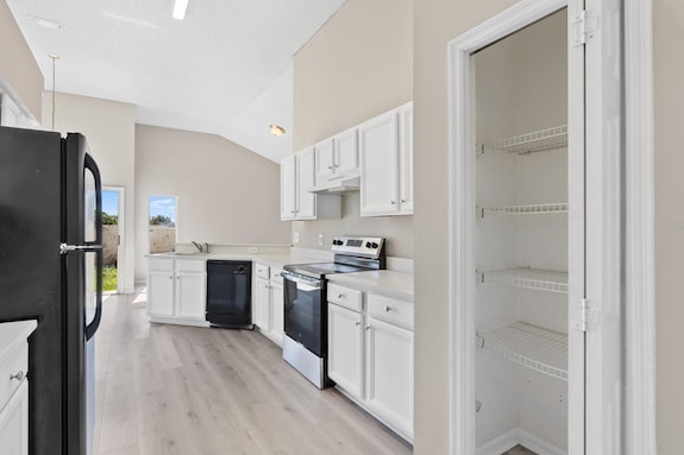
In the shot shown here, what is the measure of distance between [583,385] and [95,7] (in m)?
4.81

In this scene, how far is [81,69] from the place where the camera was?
4977mm

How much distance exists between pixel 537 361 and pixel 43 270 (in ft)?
6.38

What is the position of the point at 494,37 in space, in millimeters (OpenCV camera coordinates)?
(590, -740, 1416)

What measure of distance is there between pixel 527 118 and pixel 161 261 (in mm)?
4234

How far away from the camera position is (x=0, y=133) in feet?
4.27

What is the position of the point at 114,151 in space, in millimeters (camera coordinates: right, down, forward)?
(-4070, -1366, 6342)

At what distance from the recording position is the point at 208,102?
6.34 metres

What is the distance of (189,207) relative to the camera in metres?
8.09

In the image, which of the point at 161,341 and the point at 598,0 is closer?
the point at 598,0

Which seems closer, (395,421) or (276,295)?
(395,421)

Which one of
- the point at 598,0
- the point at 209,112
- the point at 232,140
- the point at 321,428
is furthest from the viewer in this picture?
the point at 232,140

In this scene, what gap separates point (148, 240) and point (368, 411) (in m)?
6.81

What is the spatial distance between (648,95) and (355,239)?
2428 mm

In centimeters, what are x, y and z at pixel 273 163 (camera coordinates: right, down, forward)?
(-177, -165, 919)

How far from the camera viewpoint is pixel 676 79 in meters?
0.98

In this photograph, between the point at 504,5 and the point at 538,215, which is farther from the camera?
the point at 538,215

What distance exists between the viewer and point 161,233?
25.8 ft

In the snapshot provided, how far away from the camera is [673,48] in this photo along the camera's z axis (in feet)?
3.21

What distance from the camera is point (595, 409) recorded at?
961mm

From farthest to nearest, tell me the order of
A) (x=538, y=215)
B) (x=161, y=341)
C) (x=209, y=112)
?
(x=209, y=112), (x=161, y=341), (x=538, y=215)

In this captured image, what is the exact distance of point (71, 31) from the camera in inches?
156

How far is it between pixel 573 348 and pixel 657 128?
639 millimetres
